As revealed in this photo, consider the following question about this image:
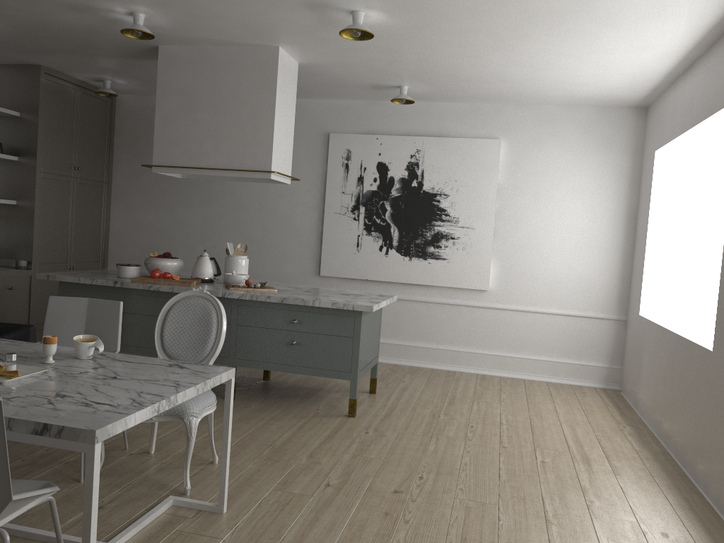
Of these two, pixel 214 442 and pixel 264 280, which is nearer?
pixel 214 442

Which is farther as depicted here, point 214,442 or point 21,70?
point 21,70

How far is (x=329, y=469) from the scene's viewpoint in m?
3.03

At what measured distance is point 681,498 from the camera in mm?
2987

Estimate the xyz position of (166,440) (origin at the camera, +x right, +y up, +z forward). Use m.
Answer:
(-1.02, -0.88, 3.27)

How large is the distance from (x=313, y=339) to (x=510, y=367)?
2.27 m

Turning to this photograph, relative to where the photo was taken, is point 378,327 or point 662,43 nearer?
point 662,43

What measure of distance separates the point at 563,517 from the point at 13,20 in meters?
4.36

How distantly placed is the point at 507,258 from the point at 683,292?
4.74ft

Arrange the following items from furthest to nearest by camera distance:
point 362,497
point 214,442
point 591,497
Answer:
1. point 214,442
2. point 591,497
3. point 362,497

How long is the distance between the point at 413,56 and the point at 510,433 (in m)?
2.54

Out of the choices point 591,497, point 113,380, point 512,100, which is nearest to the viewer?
point 113,380

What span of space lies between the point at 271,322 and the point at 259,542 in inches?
73.9

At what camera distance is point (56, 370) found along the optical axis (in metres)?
2.22

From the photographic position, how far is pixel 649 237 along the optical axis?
4817 millimetres

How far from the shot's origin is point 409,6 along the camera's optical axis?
10.9 ft

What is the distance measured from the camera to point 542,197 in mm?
5416

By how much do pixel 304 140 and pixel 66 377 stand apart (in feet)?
13.4

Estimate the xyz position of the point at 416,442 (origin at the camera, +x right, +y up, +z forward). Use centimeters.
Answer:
(31, -96, 354)

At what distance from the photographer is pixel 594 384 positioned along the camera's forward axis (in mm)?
5347

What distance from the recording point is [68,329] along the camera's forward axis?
3032 mm

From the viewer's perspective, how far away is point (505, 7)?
10.7ft

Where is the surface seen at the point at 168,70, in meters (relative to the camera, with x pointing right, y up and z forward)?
(-1.36, 1.42, 4.41)
